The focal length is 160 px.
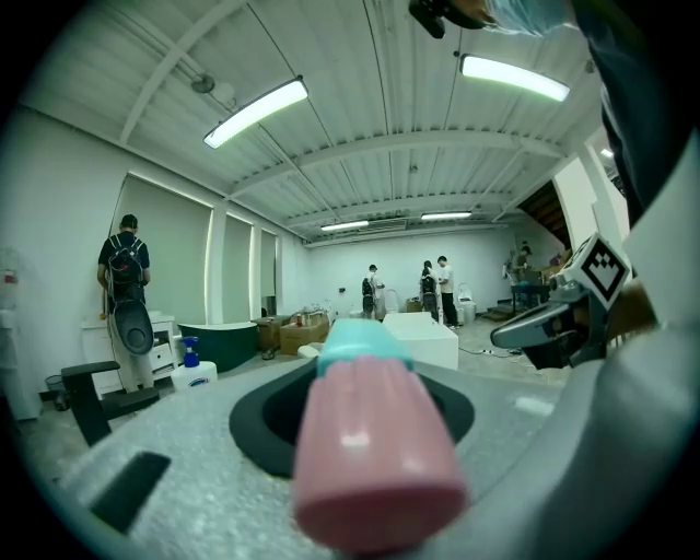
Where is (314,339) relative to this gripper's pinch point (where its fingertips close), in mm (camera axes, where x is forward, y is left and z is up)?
(2476, 596, -987)

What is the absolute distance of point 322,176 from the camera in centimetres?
254.3

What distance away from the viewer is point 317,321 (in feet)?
9.303

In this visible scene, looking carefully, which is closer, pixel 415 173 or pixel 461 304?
pixel 415 173

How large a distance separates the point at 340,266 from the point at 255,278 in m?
2.477

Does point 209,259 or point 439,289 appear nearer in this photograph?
point 209,259

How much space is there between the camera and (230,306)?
267.4cm

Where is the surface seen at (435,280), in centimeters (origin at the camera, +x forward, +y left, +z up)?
(344.0, -190.2, -9.3)

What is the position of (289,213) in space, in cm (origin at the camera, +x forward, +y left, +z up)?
(374.9, 148.0, 152.3)

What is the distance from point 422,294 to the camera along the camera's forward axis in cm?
344.5

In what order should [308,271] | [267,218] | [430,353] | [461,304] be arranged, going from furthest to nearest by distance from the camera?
[308,271] > [461,304] > [267,218] > [430,353]

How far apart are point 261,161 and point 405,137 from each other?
6.594 ft

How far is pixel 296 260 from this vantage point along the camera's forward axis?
4.706 meters

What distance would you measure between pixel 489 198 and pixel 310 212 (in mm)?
4198

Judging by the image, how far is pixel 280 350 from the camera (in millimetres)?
2626

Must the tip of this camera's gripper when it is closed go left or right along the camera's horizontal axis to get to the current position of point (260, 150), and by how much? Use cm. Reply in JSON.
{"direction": "left", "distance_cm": 122.4}

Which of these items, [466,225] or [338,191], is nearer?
[338,191]

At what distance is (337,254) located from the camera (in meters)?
5.028

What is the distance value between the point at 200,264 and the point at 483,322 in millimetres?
6014

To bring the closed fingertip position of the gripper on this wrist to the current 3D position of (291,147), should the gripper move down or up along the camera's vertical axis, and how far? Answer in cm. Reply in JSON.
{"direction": "up", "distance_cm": 178.6}

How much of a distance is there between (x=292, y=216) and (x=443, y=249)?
422.1cm

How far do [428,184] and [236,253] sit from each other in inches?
156.09

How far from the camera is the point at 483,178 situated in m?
2.381

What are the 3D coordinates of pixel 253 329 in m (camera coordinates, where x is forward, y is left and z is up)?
(2.382, 1.565, -0.864)

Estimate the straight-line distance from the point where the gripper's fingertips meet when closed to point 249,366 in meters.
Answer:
2.636

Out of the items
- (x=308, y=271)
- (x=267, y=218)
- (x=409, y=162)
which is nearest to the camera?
(x=409, y=162)

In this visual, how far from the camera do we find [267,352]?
2.358m
